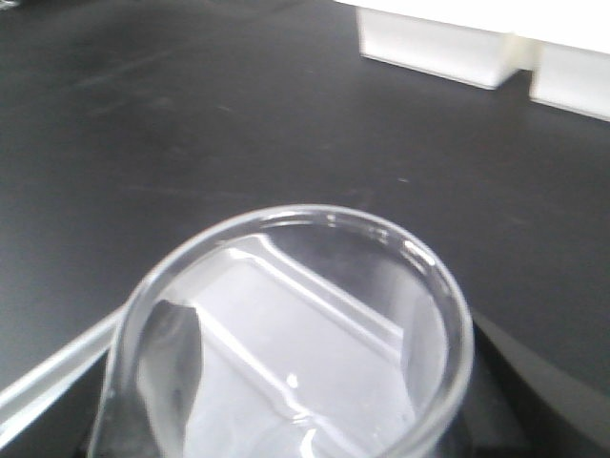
[request] Range to the spot at pixel (x=162, y=133), in meters?
[reply] 0.356
[request] From where this photo was taken, how far away is the spot at pixel (x=441, y=37), in meters?
[reply] 0.349
[request] camera to the spot at pixel (x=61, y=322) distance pls
Measure in meters.
[reply] 0.218
[request] How far is the spot at pixel (x=391, y=146) from me, looking through this camera, in meters?
[reply] 0.322
